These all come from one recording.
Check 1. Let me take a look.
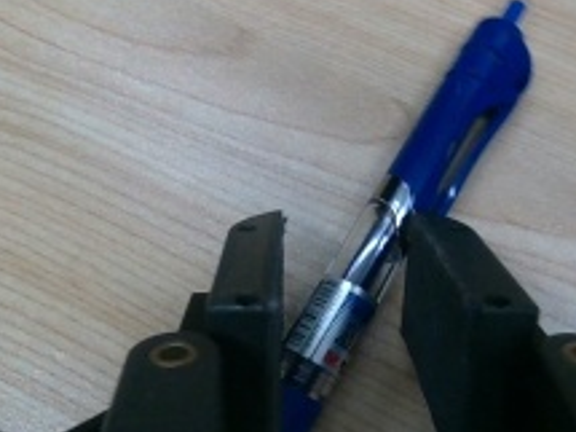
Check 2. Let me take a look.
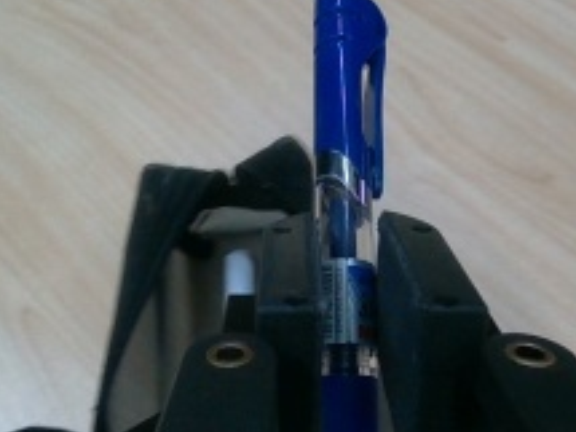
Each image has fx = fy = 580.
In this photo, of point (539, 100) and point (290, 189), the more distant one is point (539, 100).
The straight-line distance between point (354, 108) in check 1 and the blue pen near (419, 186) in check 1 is 36 millimetres.
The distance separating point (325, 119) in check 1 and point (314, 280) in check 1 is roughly 36 millimetres.
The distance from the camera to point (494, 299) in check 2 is 252 millimetres.
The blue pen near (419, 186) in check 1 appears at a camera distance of 97 millimetres.
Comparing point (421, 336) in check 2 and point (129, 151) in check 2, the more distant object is point (129, 151) in check 2.
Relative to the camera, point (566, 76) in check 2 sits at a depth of 315 millimetres.
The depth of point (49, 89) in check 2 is 320 millimetres.
